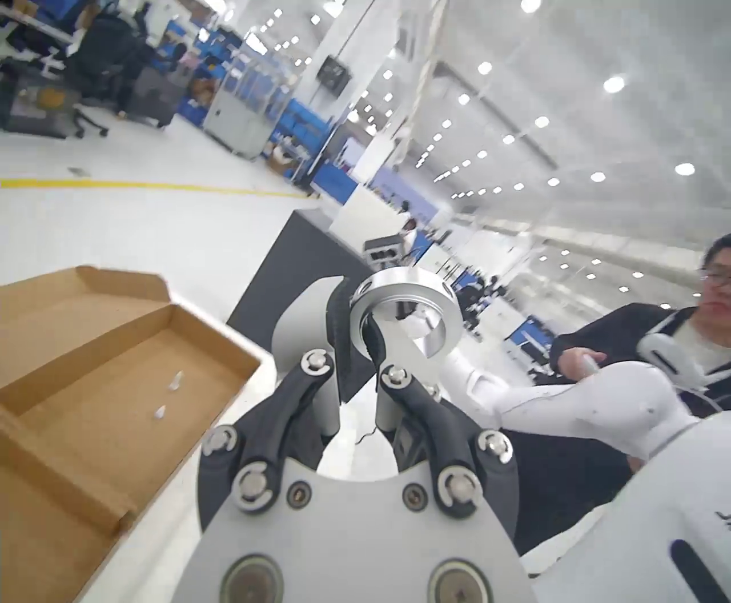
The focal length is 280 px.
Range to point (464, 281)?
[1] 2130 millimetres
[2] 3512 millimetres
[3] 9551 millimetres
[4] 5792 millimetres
[4] 5792 millimetres

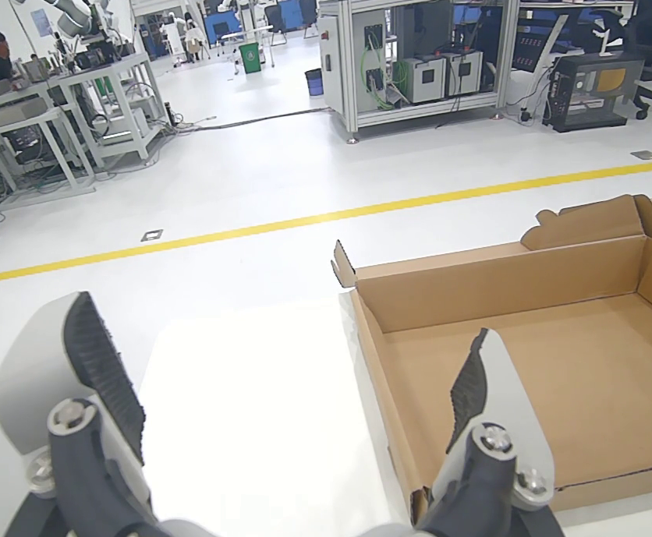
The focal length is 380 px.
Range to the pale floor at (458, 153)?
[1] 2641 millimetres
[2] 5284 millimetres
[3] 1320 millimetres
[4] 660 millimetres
[1] 2641 millimetres

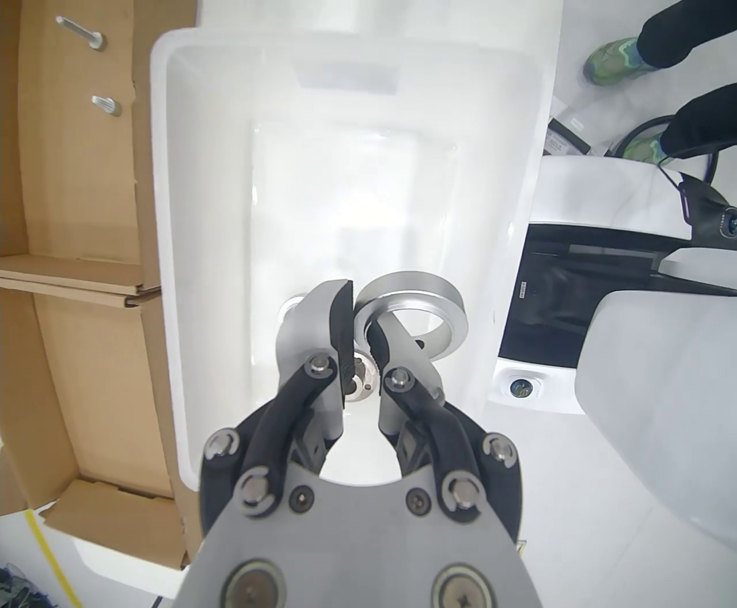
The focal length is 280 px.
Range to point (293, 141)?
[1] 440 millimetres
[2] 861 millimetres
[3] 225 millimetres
[3] 225 millimetres

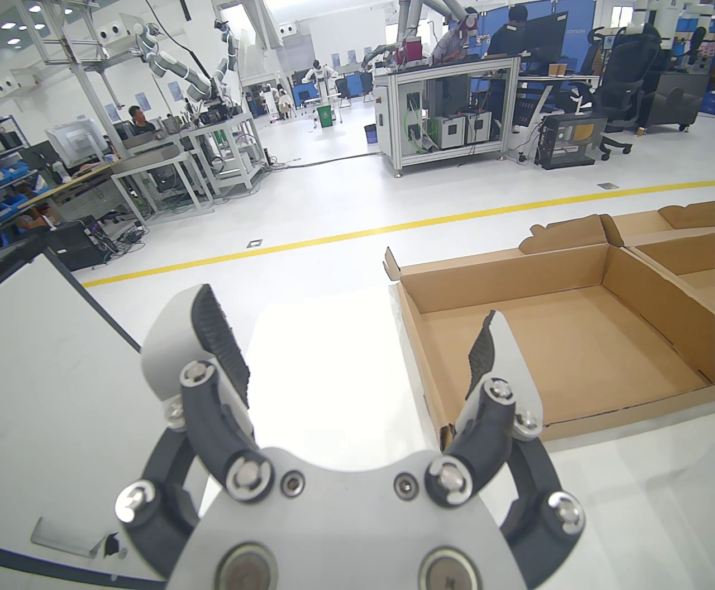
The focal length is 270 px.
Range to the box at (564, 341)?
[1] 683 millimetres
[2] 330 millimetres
[2] 330 millimetres

